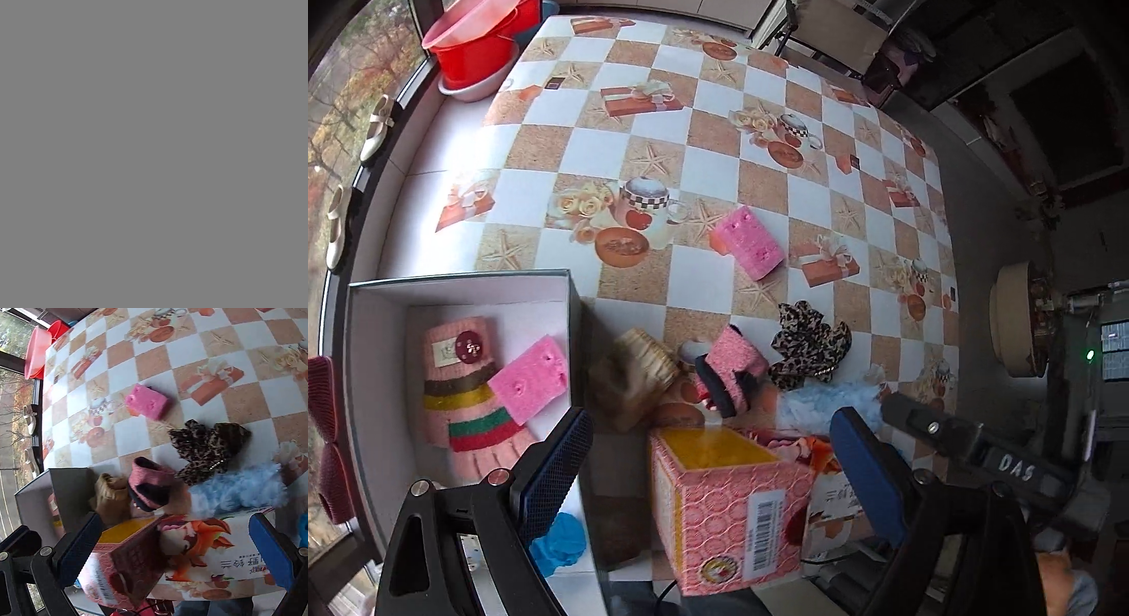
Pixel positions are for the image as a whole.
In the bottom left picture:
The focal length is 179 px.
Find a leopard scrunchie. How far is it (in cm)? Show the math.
Location: (208, 446)
Edge pixels: (179, 455), (248, 440)
Size in pixels = √((248 - 179)² + (455 - 440)²) = 71 px
Actual size ≈ 10.5 cm
Distance = focal length × actual size / size in pixels = 179 × 10.5 / 71 = 26.5 cm
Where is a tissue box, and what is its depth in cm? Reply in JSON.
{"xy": [188, 557], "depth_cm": 20.7}
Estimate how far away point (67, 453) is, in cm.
35.8
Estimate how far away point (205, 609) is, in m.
0.456
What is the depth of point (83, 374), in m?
0.345
